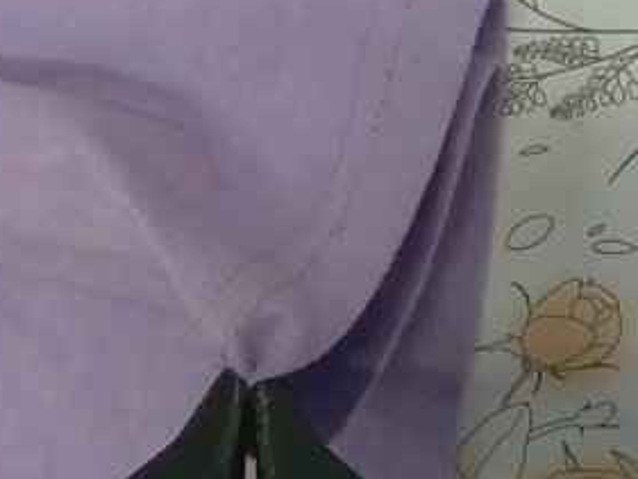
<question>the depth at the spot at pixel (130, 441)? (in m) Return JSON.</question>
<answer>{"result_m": 0.197}</answer>
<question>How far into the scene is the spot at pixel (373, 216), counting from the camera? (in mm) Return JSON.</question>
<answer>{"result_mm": 168}</answer>
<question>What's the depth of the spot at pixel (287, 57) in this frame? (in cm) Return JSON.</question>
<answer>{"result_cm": 17.7}</answer>
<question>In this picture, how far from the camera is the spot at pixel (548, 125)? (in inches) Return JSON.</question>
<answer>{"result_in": 6.7}</answer>
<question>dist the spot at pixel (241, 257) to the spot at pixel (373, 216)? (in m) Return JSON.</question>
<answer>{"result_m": 0.026}</answer>
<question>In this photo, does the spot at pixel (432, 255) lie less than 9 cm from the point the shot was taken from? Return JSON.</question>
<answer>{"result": false}</answer>
